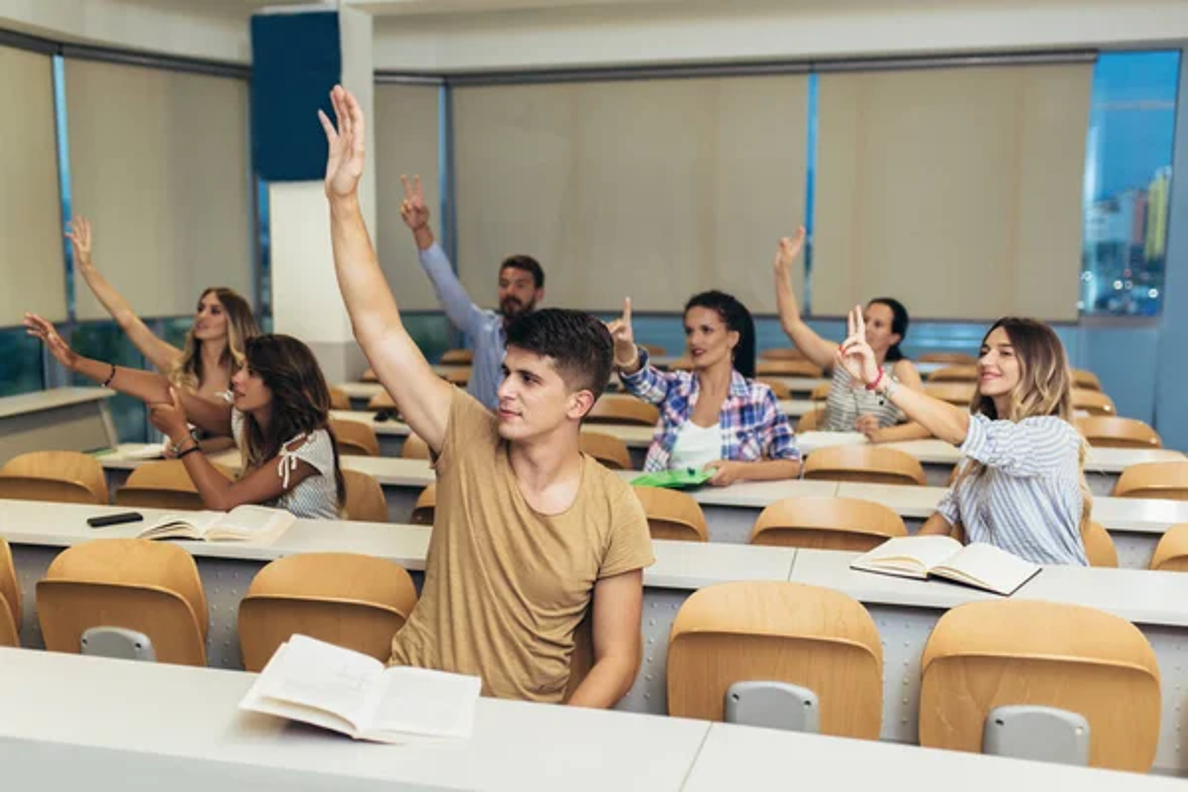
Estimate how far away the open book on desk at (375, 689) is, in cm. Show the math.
Edge pixels: (260, 672), (473, 724)
True size ≈ 35.8 cm
Apparent size = √((473 - 260)² + (724 - 672)²) = 219 px
Focal length ≈ 1150 px
Depth = focal length · true size / apparent size = 1150 · 35.8 / 219 = 188.0 cm
